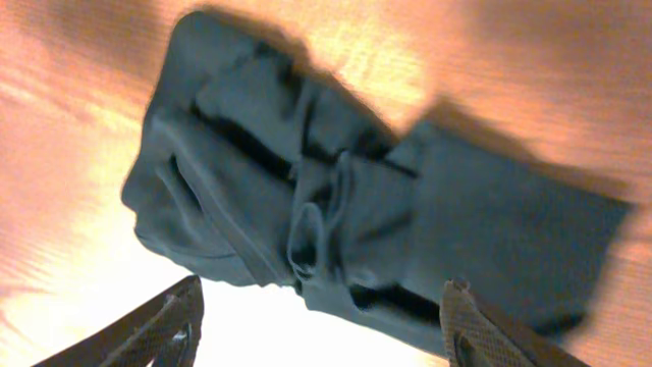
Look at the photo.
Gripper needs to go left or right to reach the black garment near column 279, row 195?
Left, judging by the image.
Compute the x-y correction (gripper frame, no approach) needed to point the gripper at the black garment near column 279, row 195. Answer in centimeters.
Go 3.1cm to the left and 3.4cm down.
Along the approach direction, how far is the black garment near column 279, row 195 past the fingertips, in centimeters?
Approximately 13.7cm.
